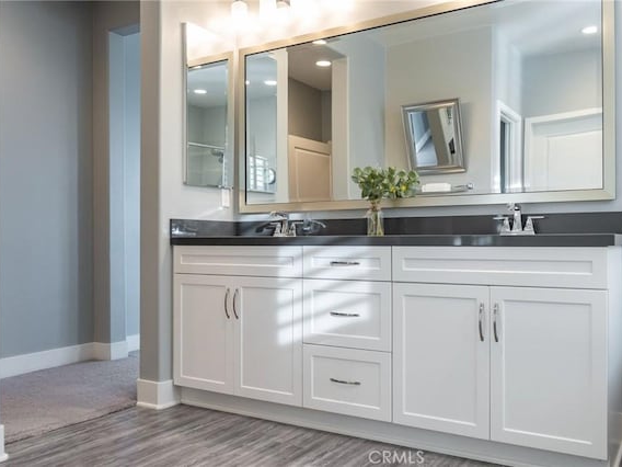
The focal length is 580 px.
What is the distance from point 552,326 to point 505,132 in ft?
3.28

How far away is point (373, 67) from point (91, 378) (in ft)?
8.27

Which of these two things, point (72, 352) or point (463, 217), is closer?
point (463, 217)

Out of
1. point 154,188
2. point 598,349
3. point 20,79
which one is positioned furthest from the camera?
point 20,79

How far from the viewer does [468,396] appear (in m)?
2.24

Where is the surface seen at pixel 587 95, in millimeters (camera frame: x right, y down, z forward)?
(1197, -595, 2510)

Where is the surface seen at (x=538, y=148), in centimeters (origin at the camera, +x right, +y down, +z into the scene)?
(102, -38, 259)

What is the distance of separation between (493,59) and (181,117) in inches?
64.6

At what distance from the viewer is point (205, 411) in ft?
9.62

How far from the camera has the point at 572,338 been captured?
6.73 feet

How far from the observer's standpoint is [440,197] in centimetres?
283

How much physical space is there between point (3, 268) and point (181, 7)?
78.7 inches

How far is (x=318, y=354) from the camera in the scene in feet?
8.49

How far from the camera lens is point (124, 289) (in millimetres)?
4318

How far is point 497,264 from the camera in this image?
7.19 feet

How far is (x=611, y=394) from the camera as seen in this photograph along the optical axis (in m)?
2.08

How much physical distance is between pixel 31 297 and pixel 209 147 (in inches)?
65.8

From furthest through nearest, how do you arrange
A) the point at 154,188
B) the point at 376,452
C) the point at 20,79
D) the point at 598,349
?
the point at 20,79 > the point at 154,188 > the point at 376,452 > the point at 598,349

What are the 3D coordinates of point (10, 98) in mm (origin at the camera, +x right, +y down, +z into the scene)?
(-1958, -881, 3726)

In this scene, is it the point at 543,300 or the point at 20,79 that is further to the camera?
the point at 20,79

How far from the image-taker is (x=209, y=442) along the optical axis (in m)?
2.47

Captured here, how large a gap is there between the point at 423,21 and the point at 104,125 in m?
2.46

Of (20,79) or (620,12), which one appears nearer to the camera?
(620,12)
